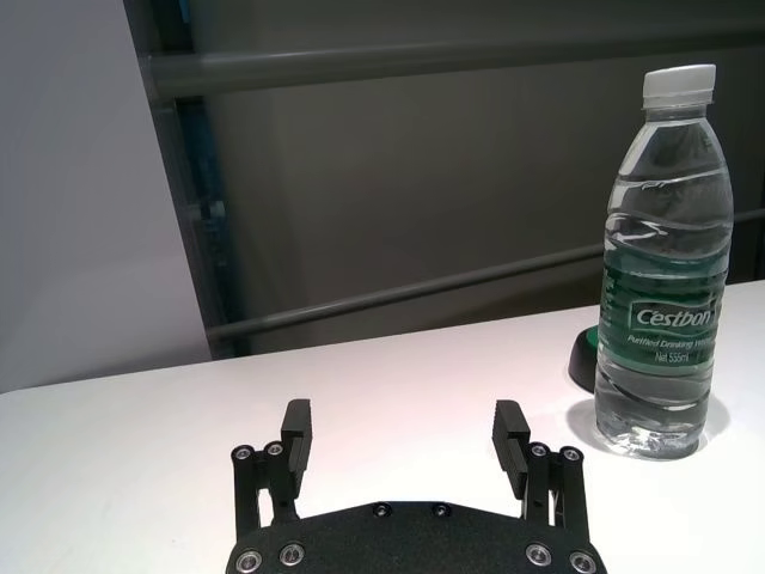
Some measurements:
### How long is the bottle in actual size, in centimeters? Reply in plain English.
Around 22.7 cm long.

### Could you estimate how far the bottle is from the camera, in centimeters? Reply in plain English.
It's roughly 25.5 cm from the lens.

